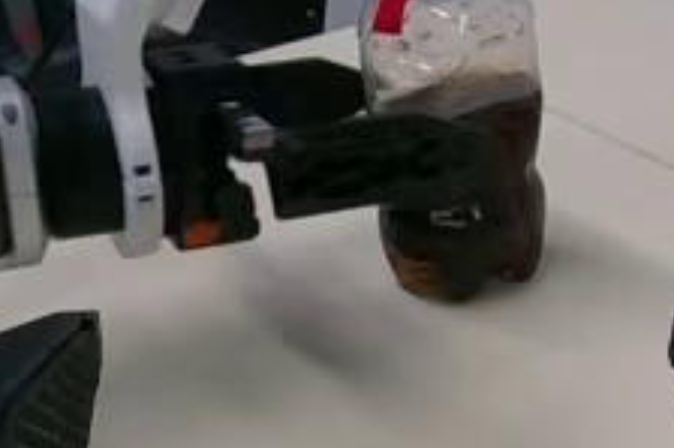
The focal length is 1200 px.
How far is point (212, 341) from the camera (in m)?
0.428
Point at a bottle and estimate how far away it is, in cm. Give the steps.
Position in the image: (452, 22)
Opposite edges: (367, 89), (538, 71)
Size in the image = √((538 − 367)² + (89 − 71)²) = 172 px
True size ≈ 5.9 cm
Distance = focal length × true size ÷ size in the image = 1200 × 5.9 ÷ 172 = 41.2 cm
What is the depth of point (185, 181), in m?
0.366
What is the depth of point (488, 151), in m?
0.394
